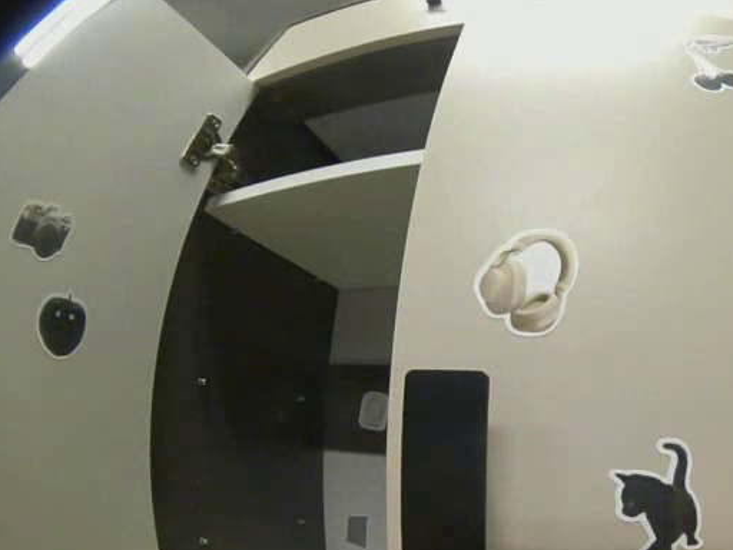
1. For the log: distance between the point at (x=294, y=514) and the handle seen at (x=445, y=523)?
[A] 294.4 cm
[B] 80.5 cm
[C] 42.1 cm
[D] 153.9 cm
C
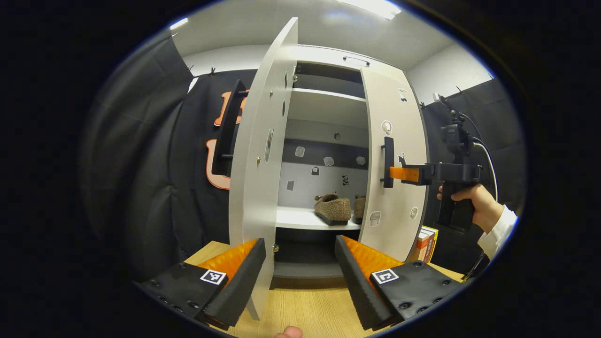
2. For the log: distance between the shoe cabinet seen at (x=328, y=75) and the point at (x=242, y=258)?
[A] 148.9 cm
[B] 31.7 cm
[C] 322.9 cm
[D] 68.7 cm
D
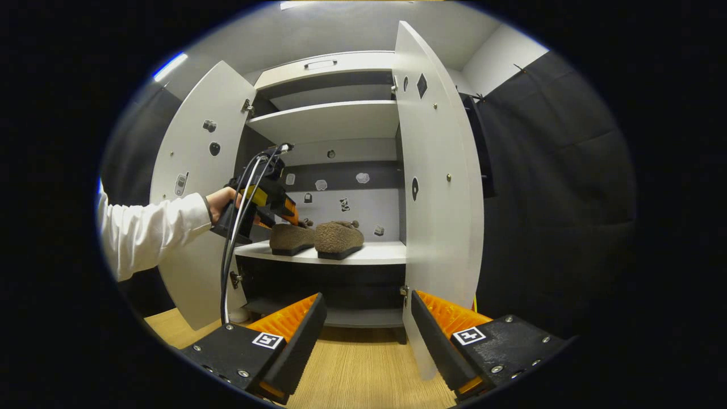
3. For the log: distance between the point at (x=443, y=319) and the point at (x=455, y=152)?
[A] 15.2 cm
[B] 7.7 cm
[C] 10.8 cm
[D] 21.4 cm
A
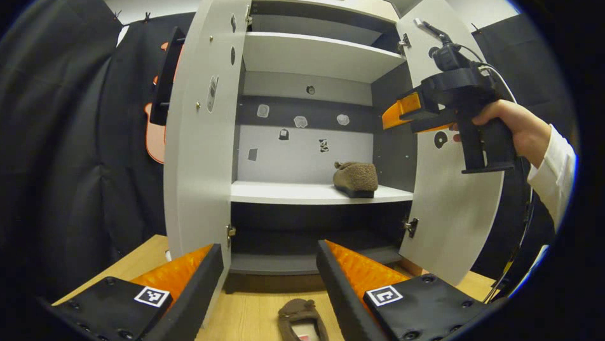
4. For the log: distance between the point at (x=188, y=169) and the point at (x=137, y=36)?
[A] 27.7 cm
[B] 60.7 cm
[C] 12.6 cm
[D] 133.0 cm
D
